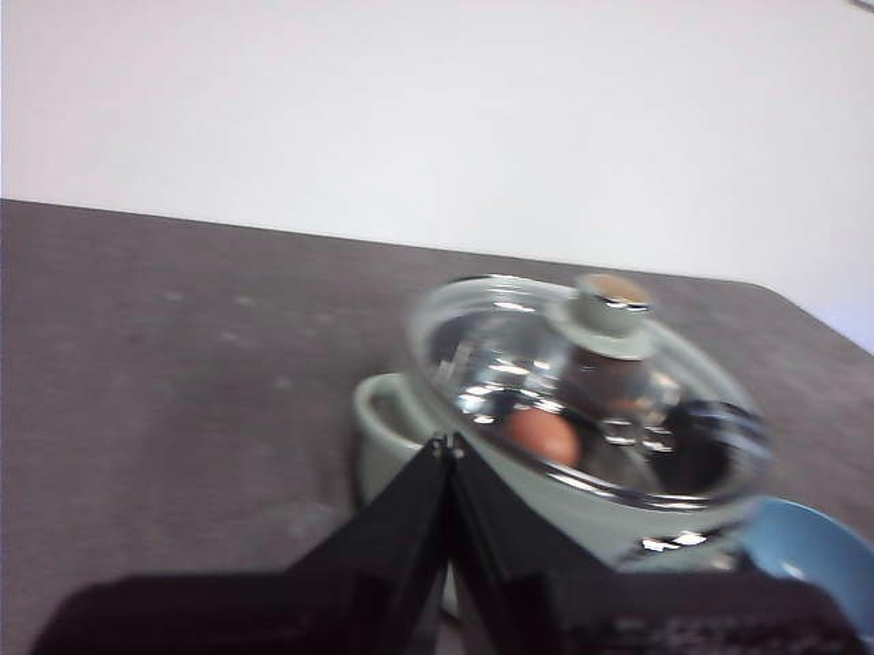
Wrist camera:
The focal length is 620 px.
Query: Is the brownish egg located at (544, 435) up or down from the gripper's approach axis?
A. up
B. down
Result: B
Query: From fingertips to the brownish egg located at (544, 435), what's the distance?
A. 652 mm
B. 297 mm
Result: B
